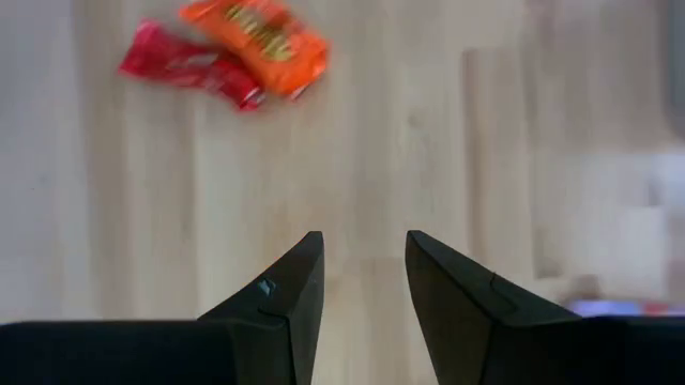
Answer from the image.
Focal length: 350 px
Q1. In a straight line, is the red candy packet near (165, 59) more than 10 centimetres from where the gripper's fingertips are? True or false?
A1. true

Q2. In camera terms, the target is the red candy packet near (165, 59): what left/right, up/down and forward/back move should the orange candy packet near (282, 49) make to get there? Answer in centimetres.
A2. left by 7.1, down by 0.5, forward by 0.2

